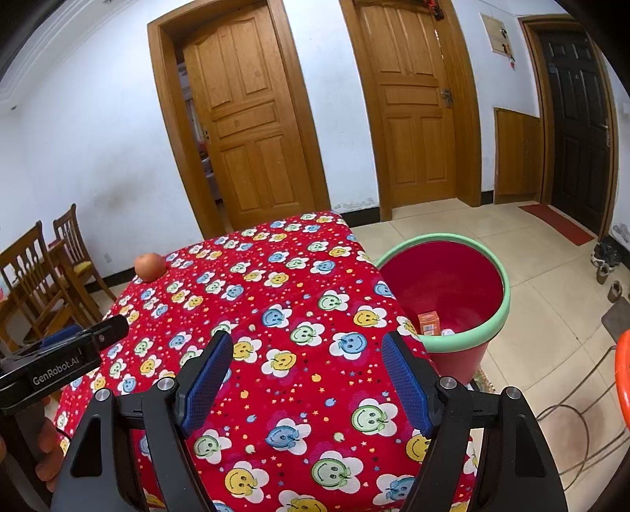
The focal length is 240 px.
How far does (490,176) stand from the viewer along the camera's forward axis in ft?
5.066

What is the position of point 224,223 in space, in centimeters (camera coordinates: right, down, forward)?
(-77.3, -42.3, 209.6)

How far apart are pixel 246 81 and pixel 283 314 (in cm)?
181.9

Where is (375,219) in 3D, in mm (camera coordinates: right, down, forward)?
(487, -369, 1723)

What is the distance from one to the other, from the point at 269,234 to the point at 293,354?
33.8 centimetres

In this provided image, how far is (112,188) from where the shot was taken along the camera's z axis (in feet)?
4.532

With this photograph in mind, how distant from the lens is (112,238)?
1.613 meters

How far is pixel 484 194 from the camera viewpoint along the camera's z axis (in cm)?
163.7

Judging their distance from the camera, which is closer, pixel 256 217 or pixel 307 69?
pixel 307 69

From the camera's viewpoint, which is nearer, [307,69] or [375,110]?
[307,69]

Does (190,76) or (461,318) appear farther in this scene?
(190,76)

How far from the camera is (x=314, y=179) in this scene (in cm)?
154.4

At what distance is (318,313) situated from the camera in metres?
0.291

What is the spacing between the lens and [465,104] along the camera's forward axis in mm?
1279

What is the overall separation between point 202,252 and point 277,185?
1407 mm

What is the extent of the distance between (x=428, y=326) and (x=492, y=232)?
4.561 ft

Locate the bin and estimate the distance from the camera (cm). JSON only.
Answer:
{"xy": [464, 343], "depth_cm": 22.7}

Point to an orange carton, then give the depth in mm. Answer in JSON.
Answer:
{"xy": [429, 323], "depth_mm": 456}

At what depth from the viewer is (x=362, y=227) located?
1725 mm
